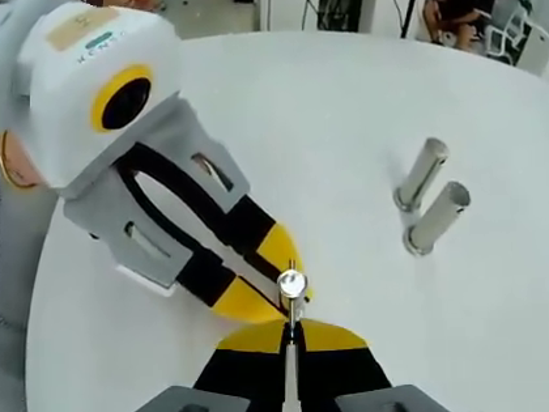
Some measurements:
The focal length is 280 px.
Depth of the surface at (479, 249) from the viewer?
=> ~188mm
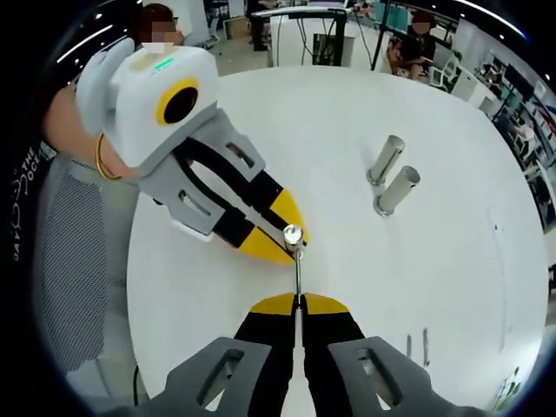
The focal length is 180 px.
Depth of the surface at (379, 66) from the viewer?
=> ~1308mm
